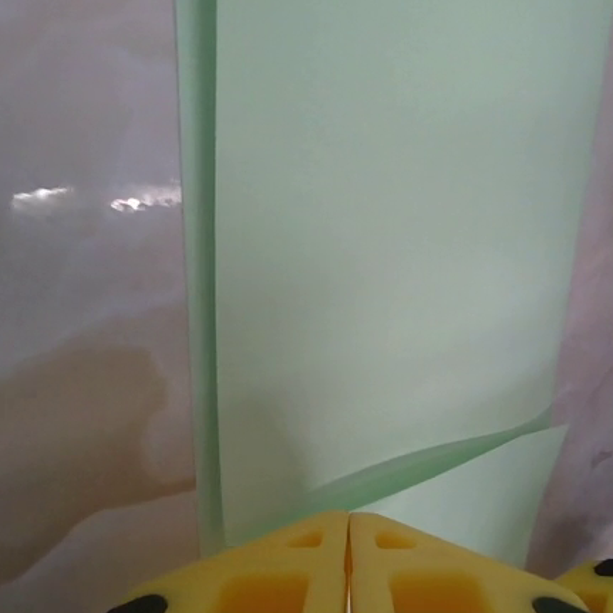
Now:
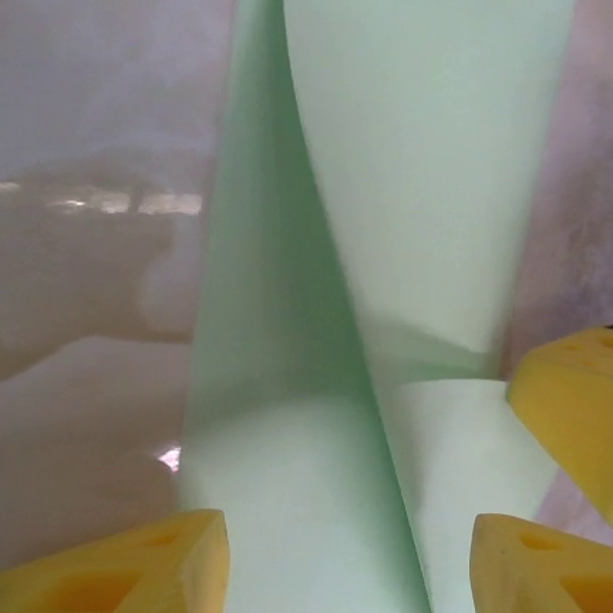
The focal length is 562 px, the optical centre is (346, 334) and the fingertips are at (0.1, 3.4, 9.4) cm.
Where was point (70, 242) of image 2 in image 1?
[57, 430]
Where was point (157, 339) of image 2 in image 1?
[168, 492]
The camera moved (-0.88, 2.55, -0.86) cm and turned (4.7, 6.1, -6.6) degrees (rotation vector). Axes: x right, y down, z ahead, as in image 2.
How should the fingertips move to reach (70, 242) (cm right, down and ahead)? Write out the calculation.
Same point in image 1: (57, 430)
Lens distortion: small
Corrected for the turn = (57, 430) rotated by (-4.7, -6.1, 6.6) degrees = (-42, 446)
Parallax in y = 446 - 242 = 204 px
Pixels from centre = 446 - 334 = 112 px
Depth = (focal length × move down - pixels from centre × move ahead) / parallax = (562 × 2.55 - 112 × (-0.86)) / 204 = (1433.1 - (-96.32)) / 204 = 1529.42 / 204 = 7.5 cm
Right of the camera = (x - centre x) × depth / focal length = (70 - 346) × 7.5 / 562 = -3.7 cm
Down from the camera = (y - centre y) × depth / focal length = (242 - 334) × 7.5 / 562 = -1.2 cm
Offset = (right, down, depth) - fingertips = (-3.7, -1.2, 7.5) - (0.1, 3.4, 9.4) = (-3.8, -4.6, -1.9) cm
If I closed now, would that point be between the fingertips? no
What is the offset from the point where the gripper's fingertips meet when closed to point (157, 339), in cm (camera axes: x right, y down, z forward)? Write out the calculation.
Same point in image 1: (168, 492)
Lens distortion: small
Corrected for the turn = (168, 492) rotated by (-4.7, -6.1, 6.6) degrees = (73, 524)
Parallax in y = 524 - 339 = 185 px
Pixels from centre = 524 - 334 = 190 px
Depth = (focal length × move down - pixels from centre × move ahead) / parallax = (562 × 2.55 - 190 × (-0.86)) / 185 = (1433.1 - (-163.4)) / 185 = 1596.5 / 185 = 8.6 cm
Right of the camera = (x - centre x) × depth / focal length = (157 - 346) × 8.6 / 562 = -2.9 cm
Down from the camera = (y - centre y) × depth / focal length = (339 - 334) × 8.6 / 562 = 0.1 cm
Offset = (right, down, depth) - fingertips = (-2.9, 0.1, 8.6) - (0.1, 3.4, 9.4) = (-3.0, -3.3, -0.8) cm
If I closed now, would that point be between the fingertips? no
